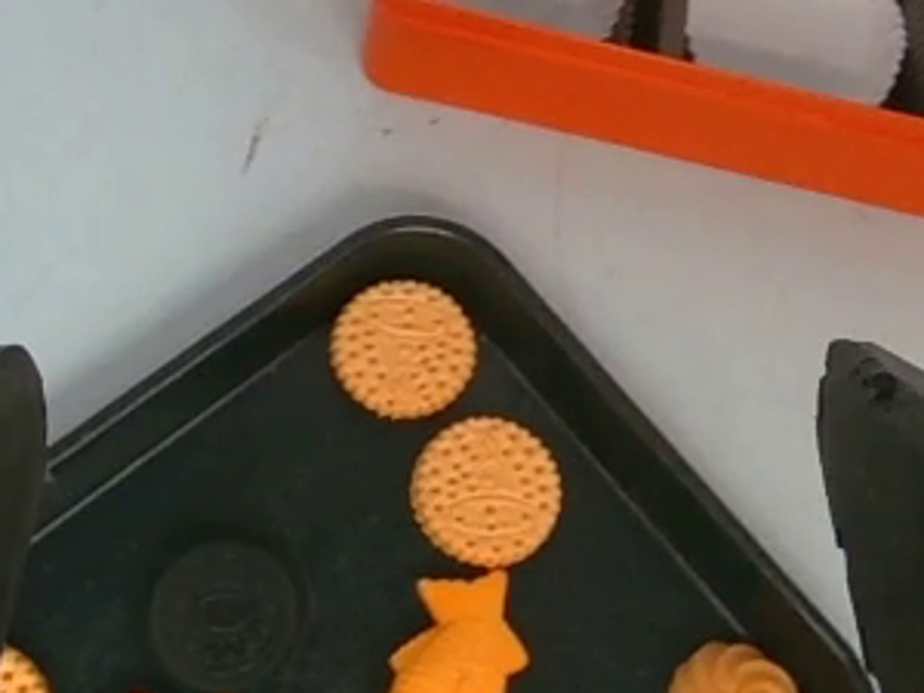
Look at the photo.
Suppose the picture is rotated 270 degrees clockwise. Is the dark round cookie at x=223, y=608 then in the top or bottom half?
bottom
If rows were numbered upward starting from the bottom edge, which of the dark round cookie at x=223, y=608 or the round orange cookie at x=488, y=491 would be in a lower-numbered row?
the dark round cookie
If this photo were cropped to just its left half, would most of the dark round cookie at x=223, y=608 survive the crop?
yes
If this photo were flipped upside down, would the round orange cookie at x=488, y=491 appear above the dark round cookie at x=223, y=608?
no
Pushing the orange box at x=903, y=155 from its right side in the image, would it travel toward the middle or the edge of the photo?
the middle
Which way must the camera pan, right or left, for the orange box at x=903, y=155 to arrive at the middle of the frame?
right
